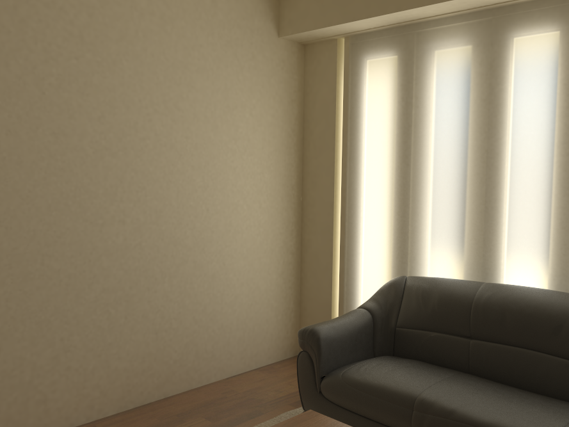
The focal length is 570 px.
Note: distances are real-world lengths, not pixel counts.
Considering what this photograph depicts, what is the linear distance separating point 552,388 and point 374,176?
6.13 ft

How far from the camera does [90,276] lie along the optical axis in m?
3.45

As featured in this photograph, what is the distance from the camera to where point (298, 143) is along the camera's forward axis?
4674 mm

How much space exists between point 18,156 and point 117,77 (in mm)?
779

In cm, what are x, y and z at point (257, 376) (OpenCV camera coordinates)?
(-20, 124, 432)

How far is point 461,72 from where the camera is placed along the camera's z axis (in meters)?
3.67

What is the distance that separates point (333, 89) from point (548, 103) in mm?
1661

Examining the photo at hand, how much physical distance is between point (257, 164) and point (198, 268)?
93 cm

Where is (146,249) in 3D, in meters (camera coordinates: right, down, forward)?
(-0.90, 0.23, 3.72)

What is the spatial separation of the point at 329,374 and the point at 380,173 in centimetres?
157

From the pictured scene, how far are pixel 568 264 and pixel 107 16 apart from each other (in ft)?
10.1

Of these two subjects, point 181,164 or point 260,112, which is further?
point 260,112

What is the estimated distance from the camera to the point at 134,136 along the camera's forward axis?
3.60 m

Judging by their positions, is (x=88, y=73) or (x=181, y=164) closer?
(x=88, y=73)

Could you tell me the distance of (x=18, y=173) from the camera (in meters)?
3.12

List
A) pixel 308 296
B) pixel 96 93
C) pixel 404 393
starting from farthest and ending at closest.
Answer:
1. pixel 308 296
2. pixel 96 93
3. pixel 404 393

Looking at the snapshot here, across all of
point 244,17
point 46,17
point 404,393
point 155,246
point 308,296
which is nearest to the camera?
point 404,393

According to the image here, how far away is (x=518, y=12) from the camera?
3.40 meters

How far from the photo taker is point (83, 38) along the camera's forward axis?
10.9 feet

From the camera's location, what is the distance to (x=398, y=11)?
366 cm

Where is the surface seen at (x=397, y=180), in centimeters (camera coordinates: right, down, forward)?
(81, -24, 405)

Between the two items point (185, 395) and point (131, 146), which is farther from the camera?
point (185, 395)

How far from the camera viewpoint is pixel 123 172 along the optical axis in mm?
3561
